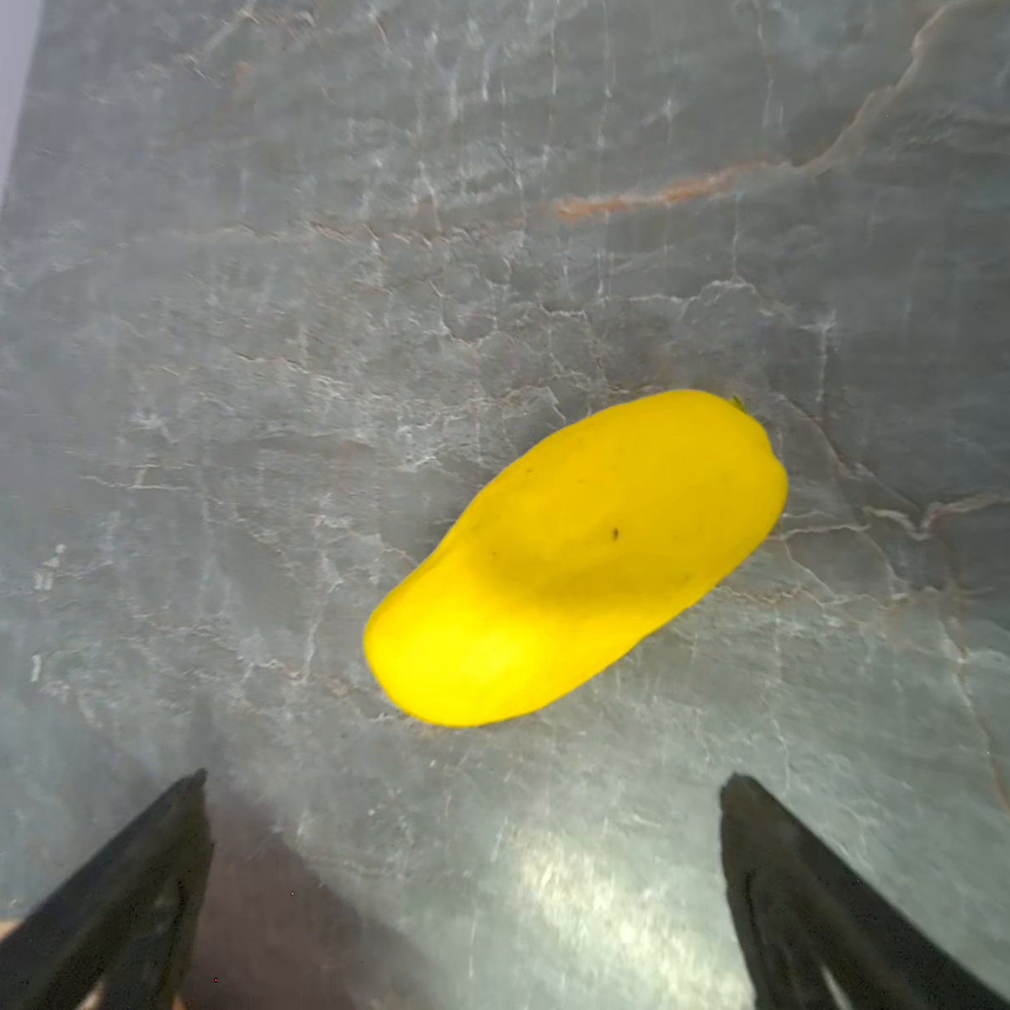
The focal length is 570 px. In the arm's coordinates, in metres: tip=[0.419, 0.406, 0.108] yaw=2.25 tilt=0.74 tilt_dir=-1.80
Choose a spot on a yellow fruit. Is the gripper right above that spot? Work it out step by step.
Yellow fruit: pixel (631, 510)
Spot straight below the gripper: (603, 687)
Gap right in the picture ≈ 0.021 m
Gap up in the picture ≈ 0.048 m
Picture right, in the arm's axes = (cos(yaw), sin(yaw)) = (cos(2.25), sin(2.25)) = (-0.628, 0.778)
Picture up, in the arm's axes = (-sin(yaw), cos(yaw)) = (-0.778, -0.628)
Move = gap right × picture right + gap up × picture up = 0.021 × (-0.628, 0.778) + 0.048 × (-0.778, -0.628) = (-0.051, -0.014) m
New position = tip + move = (0.419, 0.406) + (-0.051, -0.014) = (0.368, 0.392) m
Distance to move = √((-0.051)² + (-0.014)²) = 0.053 m
Lined up (within 0.02 m)? 0.053 ≥ 0.02, so no
